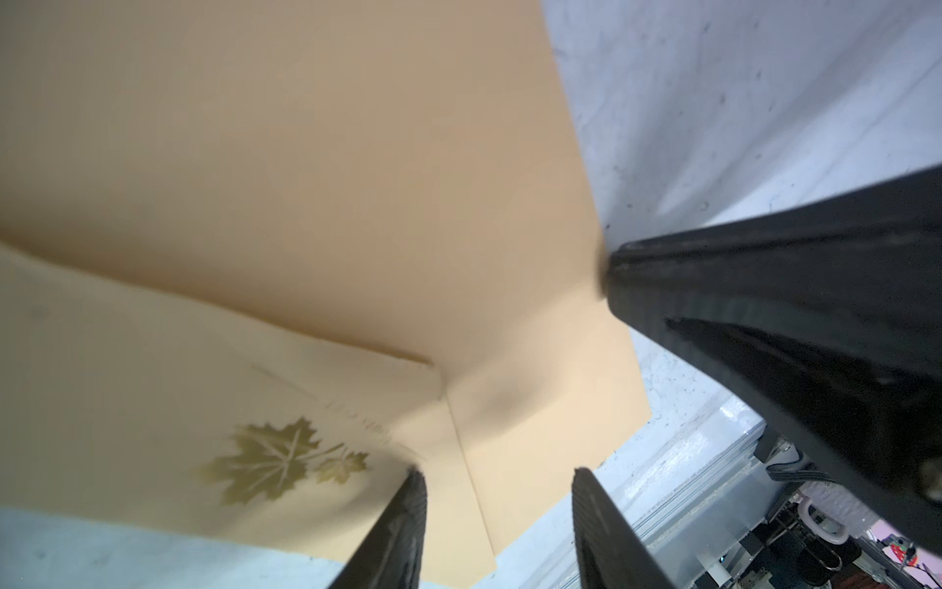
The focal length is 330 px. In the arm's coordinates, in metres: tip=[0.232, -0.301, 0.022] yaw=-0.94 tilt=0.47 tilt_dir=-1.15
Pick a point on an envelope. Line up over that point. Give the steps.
Envelope: pixel (306, 177)
Going straight down, the gripper lands at: (466, 454)
Gap right in the picture ≈ -0.025 m
Gap up in the picture ≈ 0.081 m
Picture right, in the arm's axes = (cos(yaw), sin(yaw)) = (cos(-0.94), sin(-0.94)) = (0.590, -0.808)
Picture up, in the arm's axes = (-sin(yaw), cos(yaw)) = (0.808, 0.590)
Move = gap right × picture right + gap up × picture up = -0.025 × (0.590, -0.808) + 0.081 × (0.808, 0.590) = (0.051, 0.068) m
New position = tip + move = (0.232, -0.301) + (0.051, 0.068) = (0.283, -0.233) m
Length of the move = √(0.051² + 0.068²) = 0.085 m
Lined up before moving (within 0.02 m)? 0.085 ≥ 0.02, so no
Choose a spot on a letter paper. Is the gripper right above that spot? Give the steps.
Letter paper: pixel (152, 407)
Going straight down, the gripper lands at: (466, 454)
Gap right in the picture ≈ -0.057 m
Gap up in the picture ≈ 0.049 m
Picture right, in the arm's axes = (cos(yaw), sin(yaw)) = (cos(-0.94), sin(-0.94)) = (0.590, -0.808)
Picture up, in the arm's axes = (-sin(yaw), cos(yaw)) = (0.808, 0.590)
Move = gap right × picture right + gap up × picture up = -0.057 × (0.590, -0.808) + 0.049 × (0.808, 0.590) = (0.006, 0.075) m
New position = tip + move = (0.232, -0.301) + (0.006, 0.075) = (0.238, -0.226) m
Length of the move = √(0.006² + 0.075²) = 0.075 m
Lined up (within 0.02 m)? 0.075 ≥ 0.02, so no
